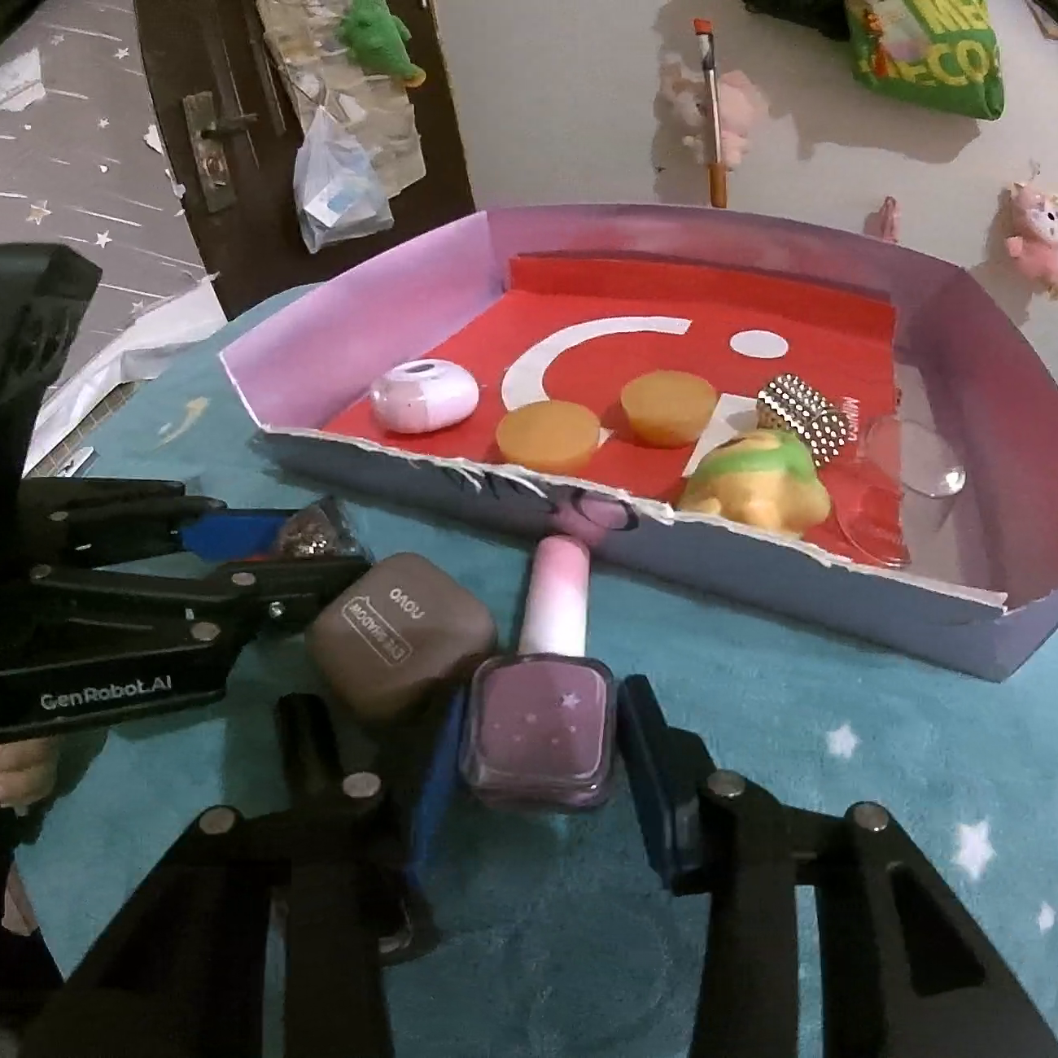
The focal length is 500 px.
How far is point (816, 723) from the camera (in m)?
0.111
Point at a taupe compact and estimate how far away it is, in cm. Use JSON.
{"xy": [405, 633], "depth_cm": 12.9}
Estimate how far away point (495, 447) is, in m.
0.200
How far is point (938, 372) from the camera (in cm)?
19.9
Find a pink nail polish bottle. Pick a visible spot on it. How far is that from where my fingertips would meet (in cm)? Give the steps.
Where the fingertips would meet: pixel (543, 702), depth ≈ 12.9 cm
Pink nail polish bottle: pixel (540, 714), depth ≈ 10.8 cm
Ahead = object depth - fingertip depth = 10.8 - 12.9 = -2.1 cm
Right of the fingertips ≈ -0.1 cm
Down from the fingertips ≈ -0.3 cm
Total distance = √(ahead² + right² + down²) = √((-2.1)² + (-0.1)² + (-0.3)²) = 2.1 cm
